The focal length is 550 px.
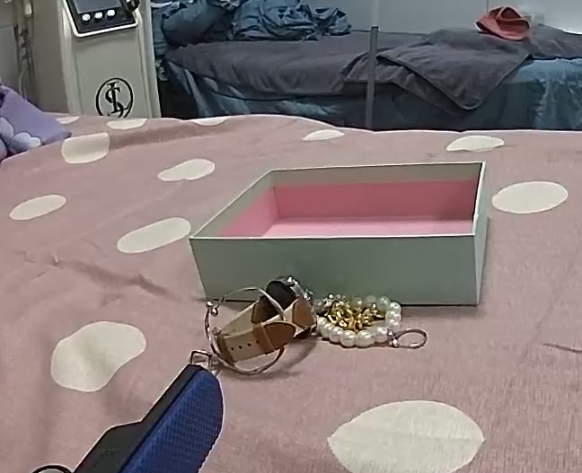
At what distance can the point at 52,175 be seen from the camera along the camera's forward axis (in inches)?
27.51

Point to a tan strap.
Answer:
[261,318]

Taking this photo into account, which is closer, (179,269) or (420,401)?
(420,401)

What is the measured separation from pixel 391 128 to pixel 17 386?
0.980 metres

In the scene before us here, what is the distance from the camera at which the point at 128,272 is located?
0.433 m

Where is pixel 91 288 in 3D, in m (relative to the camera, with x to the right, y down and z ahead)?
(-0.161, 0.041, 0.418)

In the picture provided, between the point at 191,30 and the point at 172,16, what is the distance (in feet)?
0.331

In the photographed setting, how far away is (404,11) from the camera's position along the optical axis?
6.488 feet

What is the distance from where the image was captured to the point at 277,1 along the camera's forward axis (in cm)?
202.0

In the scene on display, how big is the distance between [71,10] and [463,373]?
63.66 inches

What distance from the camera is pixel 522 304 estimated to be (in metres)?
0.315

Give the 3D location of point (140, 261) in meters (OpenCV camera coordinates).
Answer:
(-0.127, 0.021, 0.451)

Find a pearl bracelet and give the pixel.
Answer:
(360, 322)

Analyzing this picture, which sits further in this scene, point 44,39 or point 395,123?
point 44,39

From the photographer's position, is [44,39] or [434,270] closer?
[434,270]

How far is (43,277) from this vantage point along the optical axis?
439 millimetres

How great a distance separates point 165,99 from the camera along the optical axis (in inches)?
82.70

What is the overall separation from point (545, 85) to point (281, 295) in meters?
0.900

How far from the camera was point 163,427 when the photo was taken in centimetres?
9.4
